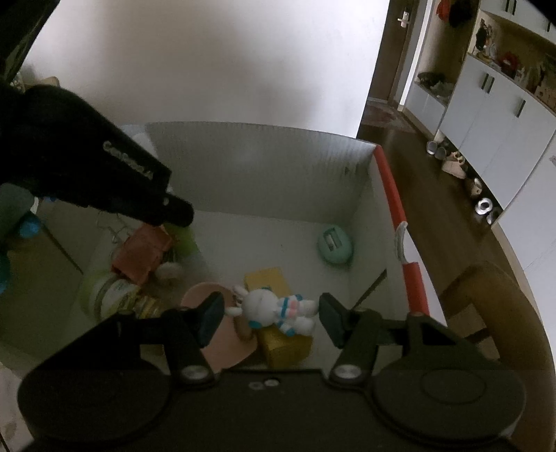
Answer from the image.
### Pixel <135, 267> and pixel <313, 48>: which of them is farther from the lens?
pixel <313, 48>

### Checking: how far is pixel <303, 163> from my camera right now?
21.9 cm

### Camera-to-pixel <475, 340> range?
27.2 cm

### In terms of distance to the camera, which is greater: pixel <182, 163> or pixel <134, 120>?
pixel <134, 120>

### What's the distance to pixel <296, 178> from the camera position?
23.3 cm

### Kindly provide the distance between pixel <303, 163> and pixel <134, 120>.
99.2 cm

